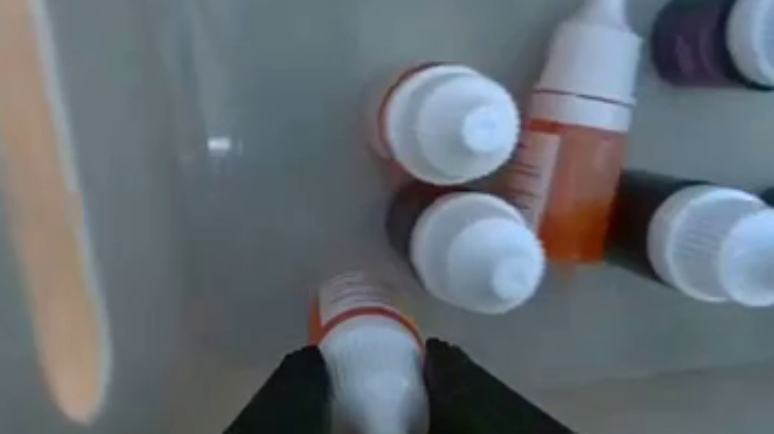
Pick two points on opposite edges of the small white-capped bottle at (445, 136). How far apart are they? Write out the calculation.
True size ≈ 1.7 cm
Opposite edges: (445, 64), (445, 183)
Apparent size = 183 - 64 = 119 px
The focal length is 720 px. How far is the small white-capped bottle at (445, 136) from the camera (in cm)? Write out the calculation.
Distance from the camera = focal length × true size / apparent size = 720 × 1.7 / 119 = 10.3 cm
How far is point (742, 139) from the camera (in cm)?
13.7
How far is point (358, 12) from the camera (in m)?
0.13
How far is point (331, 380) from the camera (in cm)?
9.6
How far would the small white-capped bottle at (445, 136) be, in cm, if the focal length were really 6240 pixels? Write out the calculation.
Distance from the camera = focal length × true size / apparent size = 6240 × 1.7 / 119 = 89.1 cm
